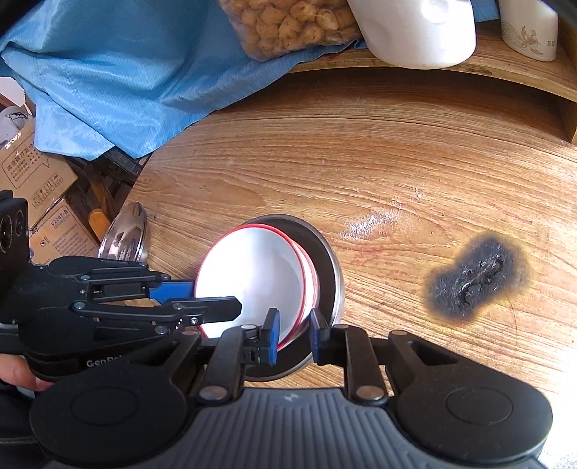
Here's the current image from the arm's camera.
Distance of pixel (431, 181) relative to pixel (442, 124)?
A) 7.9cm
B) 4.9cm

A

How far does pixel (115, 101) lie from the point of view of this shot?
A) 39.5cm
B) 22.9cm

A

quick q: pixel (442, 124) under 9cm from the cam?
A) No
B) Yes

A

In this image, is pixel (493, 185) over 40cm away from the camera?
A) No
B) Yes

A

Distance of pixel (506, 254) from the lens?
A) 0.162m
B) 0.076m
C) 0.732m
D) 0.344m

A

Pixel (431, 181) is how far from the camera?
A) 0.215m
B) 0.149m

A

